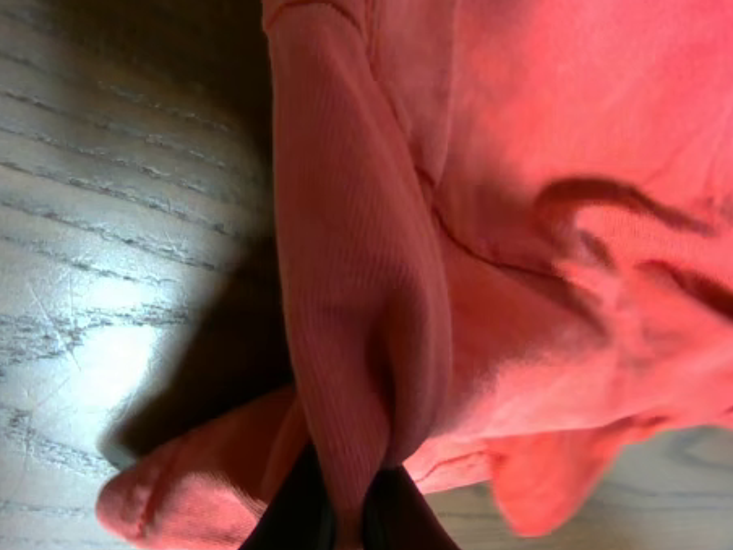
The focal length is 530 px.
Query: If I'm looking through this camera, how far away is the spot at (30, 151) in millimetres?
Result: about 107 mm
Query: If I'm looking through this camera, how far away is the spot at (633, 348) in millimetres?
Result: about 193 mm
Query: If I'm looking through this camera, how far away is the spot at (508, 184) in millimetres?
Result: about 155 mm
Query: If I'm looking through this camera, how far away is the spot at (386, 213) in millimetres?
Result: about 104 mm
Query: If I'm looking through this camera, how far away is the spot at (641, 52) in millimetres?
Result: about 149 mm
